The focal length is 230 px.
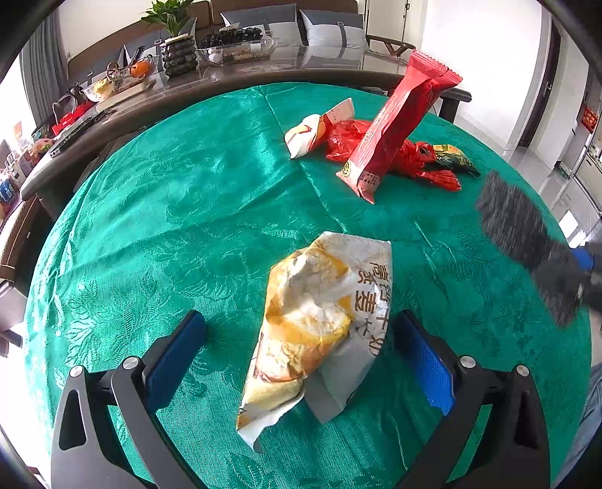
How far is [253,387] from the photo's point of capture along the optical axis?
64 mm

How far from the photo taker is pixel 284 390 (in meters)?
0.06

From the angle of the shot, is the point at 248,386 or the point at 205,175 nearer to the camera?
the point at 248,386

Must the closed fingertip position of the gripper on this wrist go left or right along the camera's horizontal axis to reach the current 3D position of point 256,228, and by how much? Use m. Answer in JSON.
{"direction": "left", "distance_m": 0.028}

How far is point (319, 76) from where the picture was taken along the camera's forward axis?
1.153 ft

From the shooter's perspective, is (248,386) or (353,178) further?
(353,178)

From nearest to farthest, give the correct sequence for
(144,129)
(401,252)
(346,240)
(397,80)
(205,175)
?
1. (346,240)
2. (401,252)
3. (205,175)
4. (144,129)
5. (397,80)

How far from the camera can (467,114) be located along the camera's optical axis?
5.339ft

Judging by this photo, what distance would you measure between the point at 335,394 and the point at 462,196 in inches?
8.00

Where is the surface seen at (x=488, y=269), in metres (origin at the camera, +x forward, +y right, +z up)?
(0.129, 0.139, -0.013)

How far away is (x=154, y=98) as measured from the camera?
0.30 metres

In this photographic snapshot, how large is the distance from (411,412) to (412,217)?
5.10 inches

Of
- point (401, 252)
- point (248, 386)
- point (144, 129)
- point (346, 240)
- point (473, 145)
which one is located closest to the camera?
point (248, 386)

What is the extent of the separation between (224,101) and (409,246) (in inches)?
13.69

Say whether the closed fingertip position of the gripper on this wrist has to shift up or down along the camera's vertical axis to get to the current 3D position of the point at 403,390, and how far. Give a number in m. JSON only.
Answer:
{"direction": "down", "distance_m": 0.031}

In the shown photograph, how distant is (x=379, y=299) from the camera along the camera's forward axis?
3.26 inches

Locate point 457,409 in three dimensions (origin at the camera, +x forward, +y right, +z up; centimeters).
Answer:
(4.3, 4.5, -4.6)

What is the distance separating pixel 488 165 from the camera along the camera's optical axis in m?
0.22

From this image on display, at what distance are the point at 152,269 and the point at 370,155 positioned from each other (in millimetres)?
163

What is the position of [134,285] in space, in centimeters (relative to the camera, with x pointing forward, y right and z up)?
(12.0, -10.7, -2.1)

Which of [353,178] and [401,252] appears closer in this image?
[401,252]

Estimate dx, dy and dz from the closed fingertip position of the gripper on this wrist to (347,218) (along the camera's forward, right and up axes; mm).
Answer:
(20, 32, 57)

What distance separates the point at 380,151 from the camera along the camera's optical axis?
0.14 m

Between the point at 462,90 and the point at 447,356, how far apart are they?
0.83 metres

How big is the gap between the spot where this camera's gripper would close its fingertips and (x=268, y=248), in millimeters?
42

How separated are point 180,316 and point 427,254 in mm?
155

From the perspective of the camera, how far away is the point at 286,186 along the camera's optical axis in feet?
0.55
